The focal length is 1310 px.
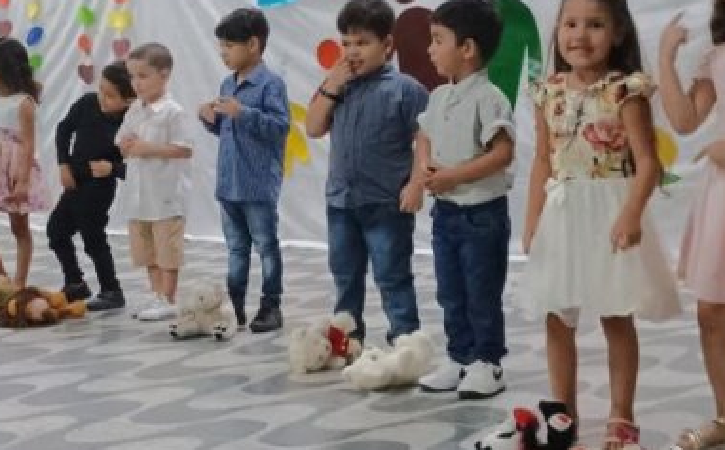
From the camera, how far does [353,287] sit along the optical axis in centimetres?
477

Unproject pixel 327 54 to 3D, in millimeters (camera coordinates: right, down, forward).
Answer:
(-211, -1018, 7796)

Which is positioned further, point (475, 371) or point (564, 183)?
point (475, 371)

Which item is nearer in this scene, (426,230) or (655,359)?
(655,359)

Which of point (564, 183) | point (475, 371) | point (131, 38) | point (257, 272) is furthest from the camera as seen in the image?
point (131, 38)

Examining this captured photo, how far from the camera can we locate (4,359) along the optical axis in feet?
15.9

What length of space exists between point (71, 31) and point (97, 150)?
11.5 feet

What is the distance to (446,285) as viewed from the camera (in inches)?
163

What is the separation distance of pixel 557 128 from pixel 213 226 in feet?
17.4

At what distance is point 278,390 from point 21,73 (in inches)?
93.3

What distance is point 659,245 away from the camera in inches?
136

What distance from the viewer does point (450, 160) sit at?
4.03m

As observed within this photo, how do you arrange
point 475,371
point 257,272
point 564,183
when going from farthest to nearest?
point 257,272 → point 475,371 → point 564,183

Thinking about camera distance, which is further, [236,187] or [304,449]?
[236,187]

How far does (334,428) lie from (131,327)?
188 centimetres

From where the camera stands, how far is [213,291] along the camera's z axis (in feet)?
16.9

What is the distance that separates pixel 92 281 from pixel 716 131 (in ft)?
13.4

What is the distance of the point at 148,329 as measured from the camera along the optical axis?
5.40m

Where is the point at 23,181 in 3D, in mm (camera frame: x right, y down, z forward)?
(-1535, -198, 5865)

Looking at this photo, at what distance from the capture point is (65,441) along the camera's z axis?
369 cm

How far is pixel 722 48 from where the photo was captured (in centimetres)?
335

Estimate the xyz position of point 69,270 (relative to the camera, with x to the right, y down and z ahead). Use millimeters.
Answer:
(-1363, 212, 6027)

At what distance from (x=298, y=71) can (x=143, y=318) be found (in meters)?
2.83
